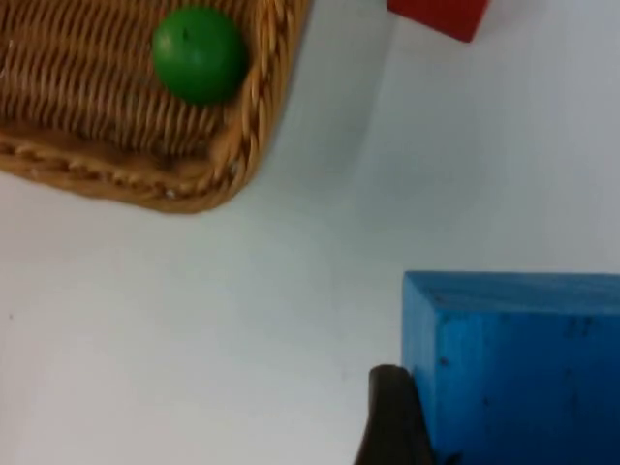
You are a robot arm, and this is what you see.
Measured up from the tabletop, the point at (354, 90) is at 0.0 centimeters.
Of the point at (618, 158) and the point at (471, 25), the point at (618, 158) is lower.
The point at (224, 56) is 4.4 centimeters above the tabletop.
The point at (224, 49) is 4.5 centimeters above the tabletop.
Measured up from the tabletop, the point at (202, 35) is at 5.0 centimeters.
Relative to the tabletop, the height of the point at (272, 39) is 6.0 centimeters.
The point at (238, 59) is 3.8 centimeters above the tabletop.
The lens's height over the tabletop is 29.4 centimeters.
